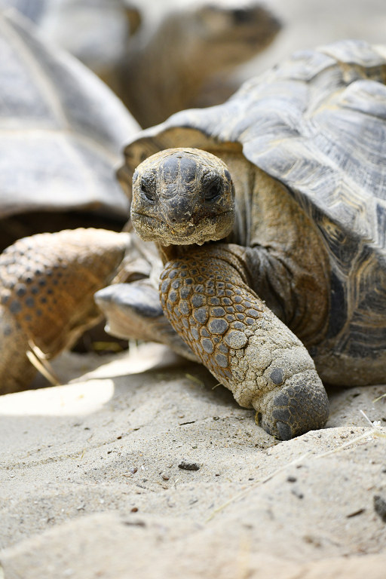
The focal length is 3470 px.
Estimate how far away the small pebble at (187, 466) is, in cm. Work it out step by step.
Edge pixels: (178, 464), (199, 468)
Actual span: about 2.1 cm
Apparent span = sqrt((199 - 178)^2 + (468 - 464)^2) = 21 px
Depth = focal length * actual span / apparent span = 3470 * 2.1 / 21 = 347.0 cm
